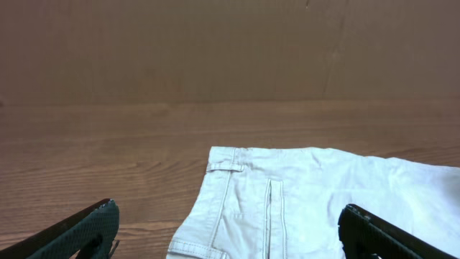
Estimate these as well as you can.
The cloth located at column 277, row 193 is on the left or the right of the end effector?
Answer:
right
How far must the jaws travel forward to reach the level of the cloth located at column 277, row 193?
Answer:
19.2 cm
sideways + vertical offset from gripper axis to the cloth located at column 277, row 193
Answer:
6.6 cm to the right and 15.7 cm down
